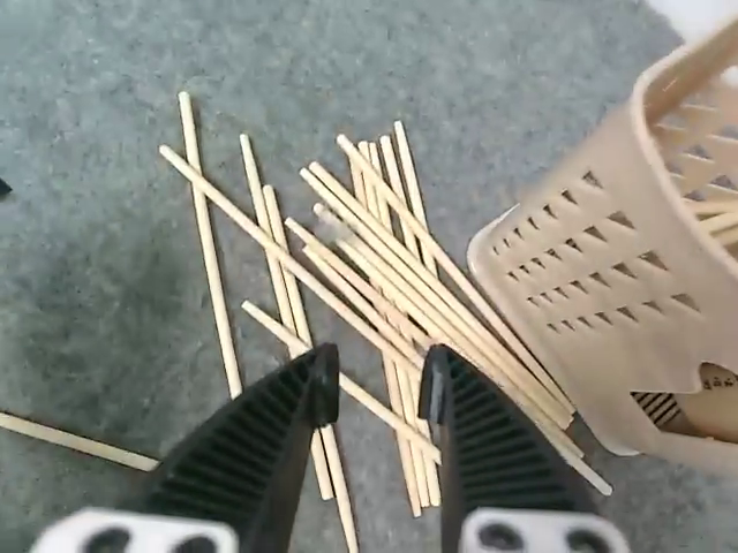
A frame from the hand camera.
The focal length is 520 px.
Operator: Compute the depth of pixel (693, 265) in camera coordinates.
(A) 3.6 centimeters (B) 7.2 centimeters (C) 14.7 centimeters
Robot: (C) 14.7 centimeters
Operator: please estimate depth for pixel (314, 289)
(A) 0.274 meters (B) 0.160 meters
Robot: (A) 0.274 meters
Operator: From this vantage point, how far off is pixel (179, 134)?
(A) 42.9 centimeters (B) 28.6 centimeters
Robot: (B) 28.6 centimeters
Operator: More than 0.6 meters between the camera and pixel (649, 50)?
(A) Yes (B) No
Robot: (B) No
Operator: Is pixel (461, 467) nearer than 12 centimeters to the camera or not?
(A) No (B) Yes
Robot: (B) Yes
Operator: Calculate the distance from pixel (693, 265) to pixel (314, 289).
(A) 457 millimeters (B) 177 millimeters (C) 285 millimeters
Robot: (B) 177 millimeters
